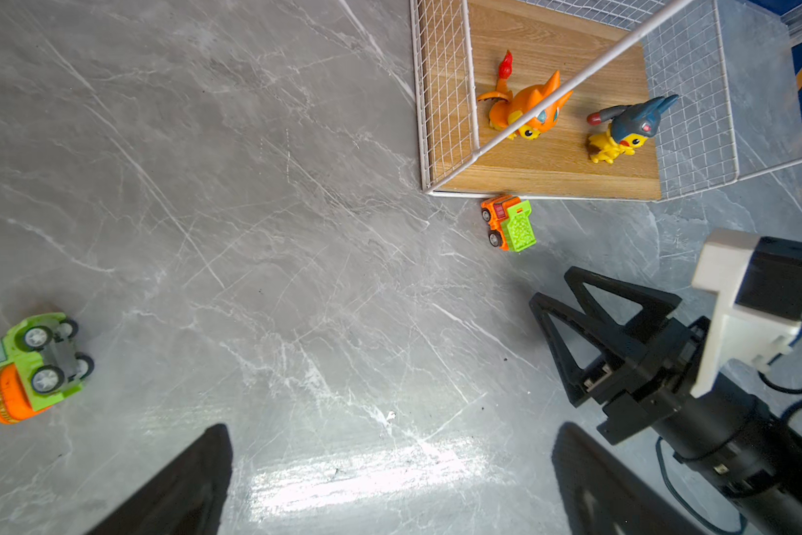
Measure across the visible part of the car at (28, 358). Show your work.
Physical span ~ 4.4 cm
Edge pixels: (12, 327), (53, 404)
Span in the image = sqrt((53 - 12)**2 + (404 - 327)**2) = 87 px
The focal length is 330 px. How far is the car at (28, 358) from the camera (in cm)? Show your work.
Distance from the camera = focal length * physical span / span in the image = 330 * 4.4 / 87 = 16.7 cm
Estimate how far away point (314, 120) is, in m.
0.268
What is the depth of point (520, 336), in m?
0.311
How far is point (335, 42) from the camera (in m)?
0.281
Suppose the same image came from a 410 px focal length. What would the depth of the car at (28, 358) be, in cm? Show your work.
Distance from the camera = focal length * physical span / span in the image = 410 * 4.4 / 87 = 20.7 cm
